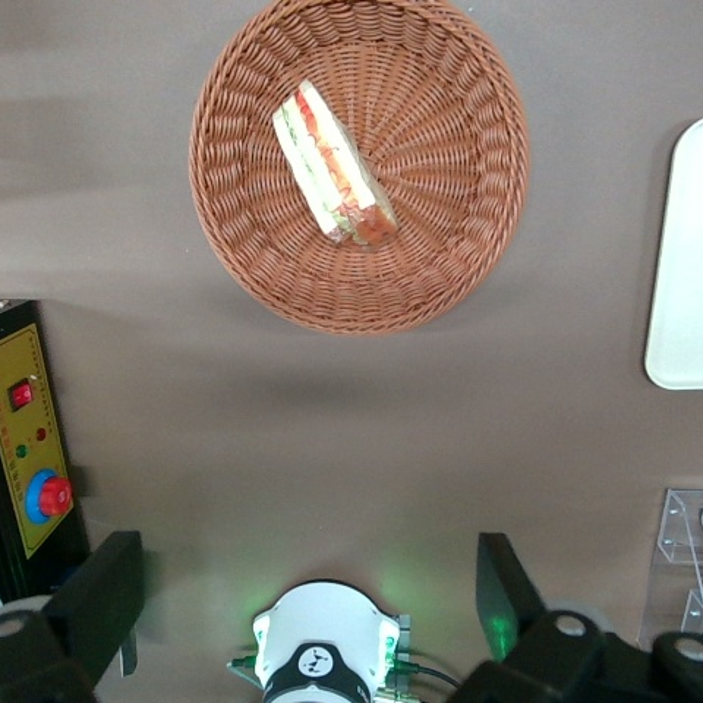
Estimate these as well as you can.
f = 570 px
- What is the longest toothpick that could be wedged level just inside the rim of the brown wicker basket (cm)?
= 27
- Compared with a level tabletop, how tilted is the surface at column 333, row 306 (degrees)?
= 55
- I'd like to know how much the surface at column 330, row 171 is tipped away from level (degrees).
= 42
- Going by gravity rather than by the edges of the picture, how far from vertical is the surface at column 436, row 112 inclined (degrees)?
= 86
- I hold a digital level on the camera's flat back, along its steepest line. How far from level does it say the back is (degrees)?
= 20
